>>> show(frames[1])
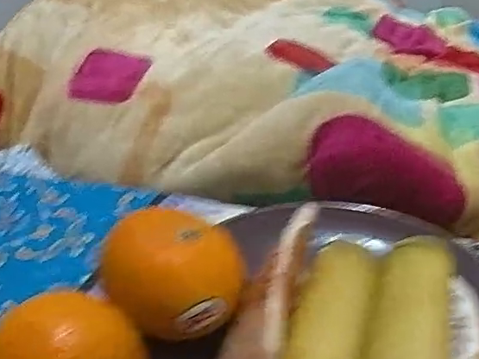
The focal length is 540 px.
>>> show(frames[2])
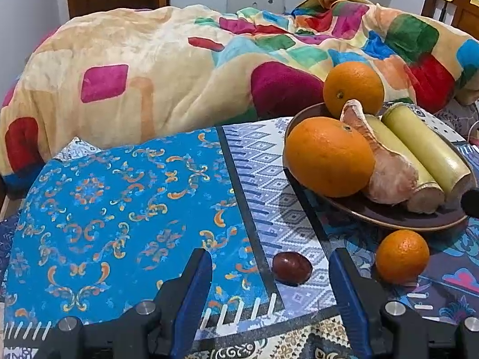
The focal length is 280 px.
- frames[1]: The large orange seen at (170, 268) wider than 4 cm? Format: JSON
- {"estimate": true}
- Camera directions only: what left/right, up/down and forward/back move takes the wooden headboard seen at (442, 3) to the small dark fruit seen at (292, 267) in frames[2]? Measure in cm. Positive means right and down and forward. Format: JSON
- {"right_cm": -99.2, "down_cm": 112.2, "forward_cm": -97.2}
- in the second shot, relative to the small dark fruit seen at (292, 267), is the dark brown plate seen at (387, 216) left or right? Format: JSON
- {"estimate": "right"}
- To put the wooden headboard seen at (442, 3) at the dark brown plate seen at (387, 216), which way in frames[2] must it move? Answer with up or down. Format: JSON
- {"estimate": "down"}
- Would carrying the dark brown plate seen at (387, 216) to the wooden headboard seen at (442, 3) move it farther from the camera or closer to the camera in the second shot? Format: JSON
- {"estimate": "farther"}
